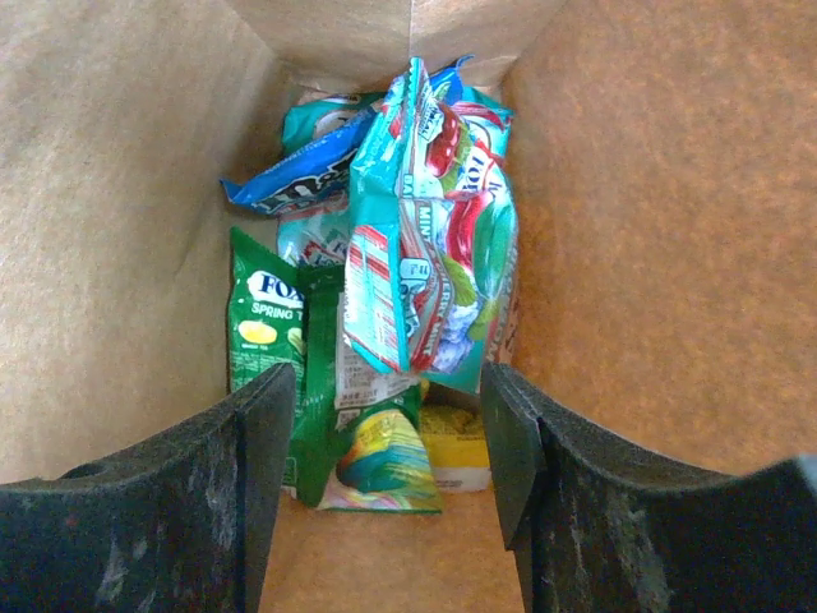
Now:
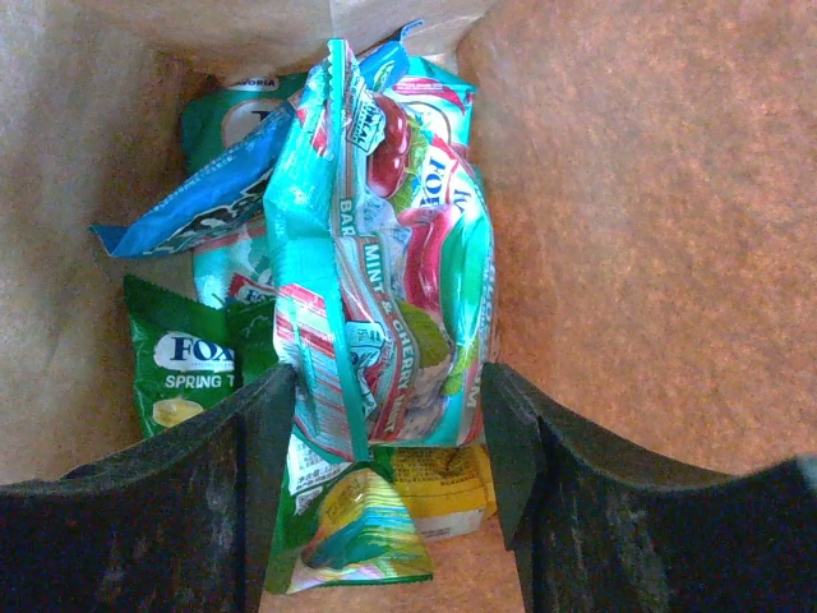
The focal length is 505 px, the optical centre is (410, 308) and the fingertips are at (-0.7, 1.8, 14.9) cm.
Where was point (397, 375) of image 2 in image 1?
[437, 303]
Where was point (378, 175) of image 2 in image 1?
[434, 159]
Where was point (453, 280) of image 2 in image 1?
[483, 247]
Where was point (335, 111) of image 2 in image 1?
[409, 107]
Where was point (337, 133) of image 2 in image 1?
[409, 124]
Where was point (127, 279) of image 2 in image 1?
[233, 229]
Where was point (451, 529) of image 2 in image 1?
[462, 482]
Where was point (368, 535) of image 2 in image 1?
[390, 469]
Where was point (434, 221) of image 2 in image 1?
[472, 200]
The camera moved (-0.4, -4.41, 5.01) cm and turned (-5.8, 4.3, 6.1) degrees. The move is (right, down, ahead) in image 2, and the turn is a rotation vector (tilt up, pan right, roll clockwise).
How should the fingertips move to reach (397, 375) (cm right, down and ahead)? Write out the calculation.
In image 1: (437, 303)
Lens distortion: small
Corrected for the turn = (437, 303) rotated by (5.8, -4.3, -6.1) degrees = (396, 251)
Parallax in y = 251 - 375 = -124 px
Pixels from centre = 251 - 308 = -57 px
Depth = (focal length * move down - pixels from centre * move ahead) / parallax = (505 * (-4.41) - (-57) * 5.01) / (-124) = (-2227.05 - (-285.57)) / (-124) = -1941.48 / (-124) = 15.7 cm
Right of the camera = (x - centre x) * depth / focal length = (397 - 410) * 15.7 / 505 = -0.4 cm
Down from the camera = (y - centre y) * depth / focal length = (375 - 308) * 15.7 / 505 = 2.1 cm
From the fingertips = (right, down, depth) - fingertips = (-0.4, 2.1, 15.7) - (-0.7, 1.8, 14.9) = (0.3, 0.3, 0.8) cm
Would the fingertips close on that exact spot? yes
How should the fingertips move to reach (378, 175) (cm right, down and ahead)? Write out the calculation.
In image 1: (434, 159)
Lens distortion: small
Corrected for the turn = (434, 159) rotated by (5.8, -4.3, -6.1) degrees = (377, 102)
Parallax in y = 102 - 175 = -73 px
Pixels from centre = 102 - 308 = -206 px
Depth = (focal length * move down - pixels from centre * move ahead) / parallax = (505 * (-4.41) - (-206) * 5.01) / (-73) = (-2227.05 - (-1032.06)) / (-73) = -1194.99 / (-73) = 16.4 cm
Right of the camera = (x - centre x) * depth / focal length = (378 - 410) * 16.4 / 505 = -1.0 cm
Down from the camera = (y - centre y) * depth / focal length = (175 - 308) * 16.4 / 505 = -4.3 cm
From the fingertips = (right, down, depth) - fingertips = (-1.0, -4.3, 16.4) - (-0.7, 1.8, 14.9) = (-0.3, -6.1, 1.5) cm
Would the fingertips close on that exact spot? no
